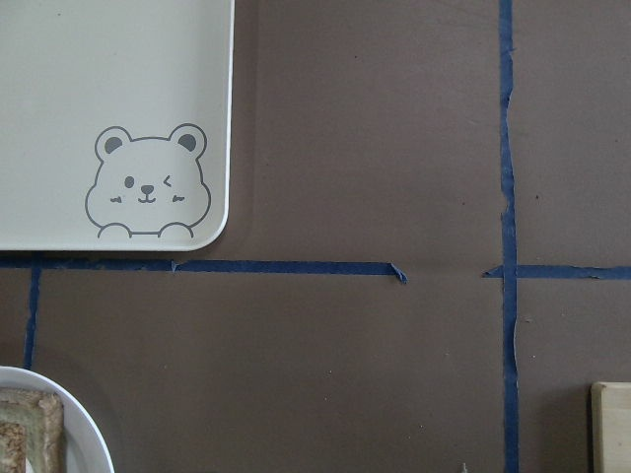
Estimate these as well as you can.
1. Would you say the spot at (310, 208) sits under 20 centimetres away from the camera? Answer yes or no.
no
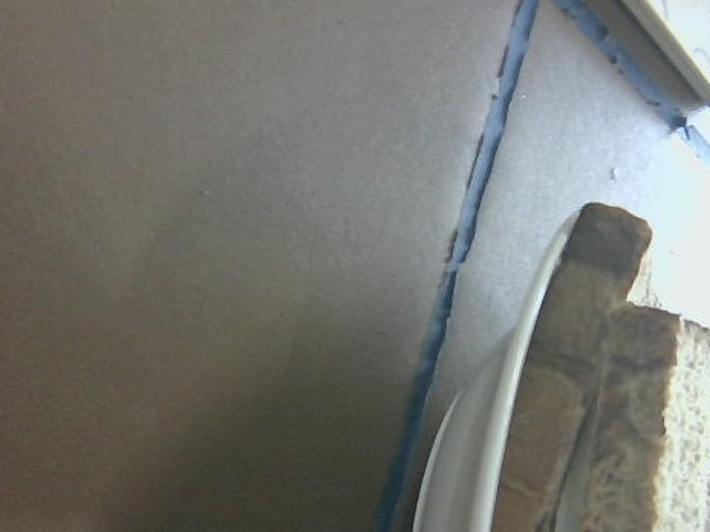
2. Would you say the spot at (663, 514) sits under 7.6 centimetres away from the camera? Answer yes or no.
no
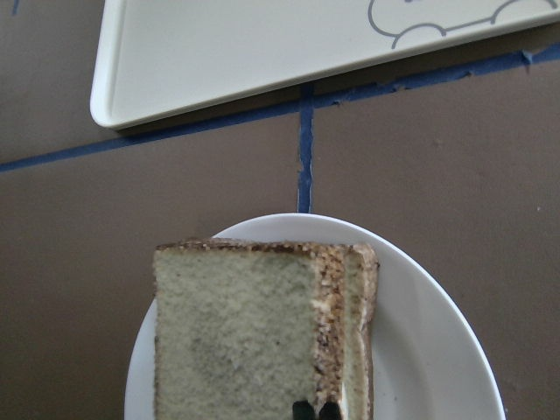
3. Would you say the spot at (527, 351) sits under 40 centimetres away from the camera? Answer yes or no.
yes
